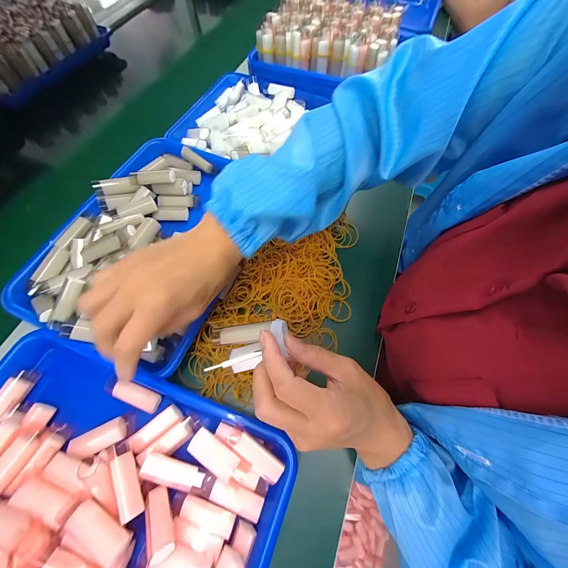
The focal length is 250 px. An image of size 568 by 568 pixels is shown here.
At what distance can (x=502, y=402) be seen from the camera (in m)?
0.150

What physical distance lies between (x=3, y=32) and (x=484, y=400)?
0.926 metres

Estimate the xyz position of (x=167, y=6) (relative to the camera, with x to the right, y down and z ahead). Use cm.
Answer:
(-76.8, -183.5, 162.7)

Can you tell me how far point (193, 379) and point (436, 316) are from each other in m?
0.261

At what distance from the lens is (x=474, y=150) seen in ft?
0.687

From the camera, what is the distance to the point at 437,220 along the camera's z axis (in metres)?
0.247

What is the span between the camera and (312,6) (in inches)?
19.52

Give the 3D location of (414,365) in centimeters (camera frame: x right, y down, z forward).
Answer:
(11.6, 7.3, 21.9)

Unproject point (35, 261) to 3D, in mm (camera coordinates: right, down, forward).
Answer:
(-321, -29, 318)

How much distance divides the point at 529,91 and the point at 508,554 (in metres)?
0.322

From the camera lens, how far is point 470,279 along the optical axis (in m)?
0.191

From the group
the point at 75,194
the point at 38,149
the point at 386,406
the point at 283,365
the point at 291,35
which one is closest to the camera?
the point at 283,365

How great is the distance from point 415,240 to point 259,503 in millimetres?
330

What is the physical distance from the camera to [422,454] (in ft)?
0.662

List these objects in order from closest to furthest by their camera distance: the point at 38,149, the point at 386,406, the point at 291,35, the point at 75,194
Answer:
the point at 386,406
the point at 291,35
the point at 38,149
the point at 75,194

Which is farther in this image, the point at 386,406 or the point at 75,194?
the point at 75,194

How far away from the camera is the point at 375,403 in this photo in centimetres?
19.9

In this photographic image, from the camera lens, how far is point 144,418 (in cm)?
26.4

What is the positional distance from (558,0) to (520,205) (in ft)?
0.390

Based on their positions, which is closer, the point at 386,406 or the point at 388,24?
the point at 386,406

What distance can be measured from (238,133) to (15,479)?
506 mm

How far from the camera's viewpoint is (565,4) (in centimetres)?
14.6
